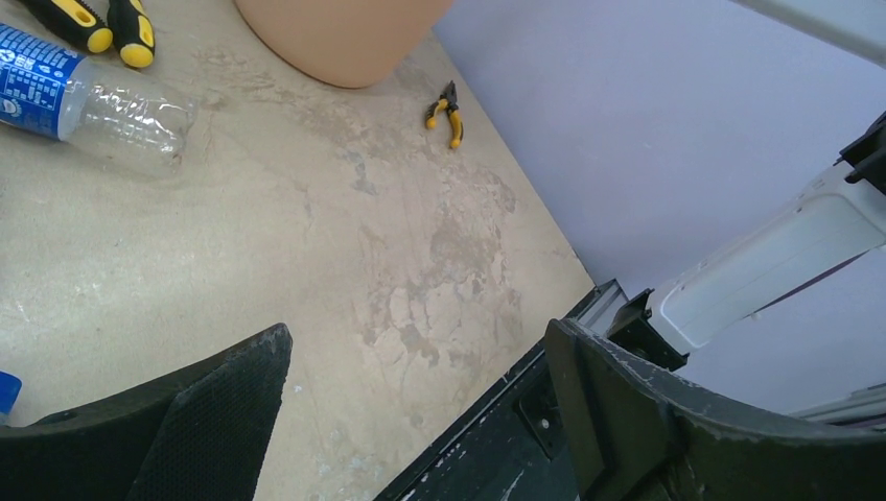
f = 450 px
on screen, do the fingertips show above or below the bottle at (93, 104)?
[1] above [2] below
[2]
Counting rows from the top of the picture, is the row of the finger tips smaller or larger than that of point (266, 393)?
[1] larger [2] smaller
[2]
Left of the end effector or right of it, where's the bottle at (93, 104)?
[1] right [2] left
[2]
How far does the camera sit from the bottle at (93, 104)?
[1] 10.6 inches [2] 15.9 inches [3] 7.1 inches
[1]
